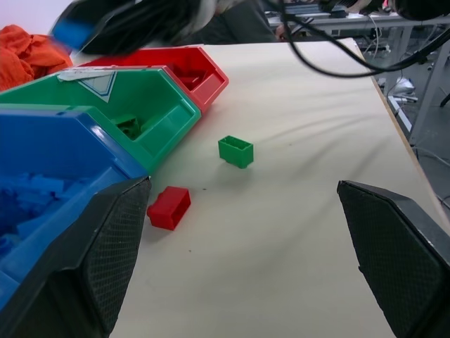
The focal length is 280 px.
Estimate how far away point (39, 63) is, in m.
0.541
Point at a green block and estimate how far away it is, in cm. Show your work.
Position in the image: (235, 151)
Edges: (218, 145), (253, 158)
Span in the image = √((253 - 218)² + (158 - 145)²) = 37 px
Actual span ≈ 3.8 cm
Depth = focal length × actual span / span in the image = 280 × 3.8 / 37 = 28.8 cm
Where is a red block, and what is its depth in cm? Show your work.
Position in the image: (166, 213)
Edges: (155, 226), (181, 188)
Span in the image = √((181 - 155)² + (226 - 188)²) = 46 px
Actual span ≈ 3.6 cm
Depth = focal length × actual span / span in the image = 280 × 3.6 / 46 = 21.9 cm
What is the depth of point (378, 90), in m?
0.405
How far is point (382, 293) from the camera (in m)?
0.074
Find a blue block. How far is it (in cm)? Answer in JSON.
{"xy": [47, 182], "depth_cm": 22.0}
